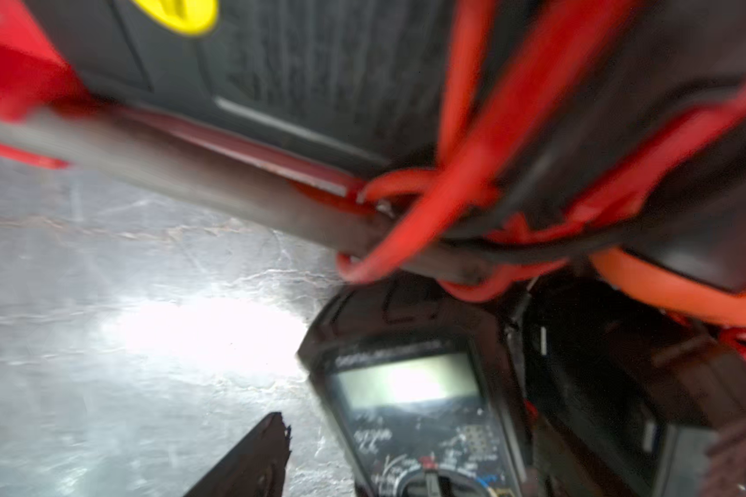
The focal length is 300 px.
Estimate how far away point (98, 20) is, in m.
0.040
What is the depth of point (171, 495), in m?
0.138
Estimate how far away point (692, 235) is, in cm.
6.6
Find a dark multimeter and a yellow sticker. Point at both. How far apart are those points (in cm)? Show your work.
Dark multimeter: at (405, 359), depth: about 8.7 cm
Yellow sticker: at (189, 17), depth: about 3.8 cm
Difference in the image plane: about 6.3 cm
Depth difference = 8.7 - 3.8 = 4.9 cm
Straight-line distance = sqrt(difference in the image plane^2 + depth difference^2) = sqrt(6.3^2 + 4.9^2) = 8.0 cm
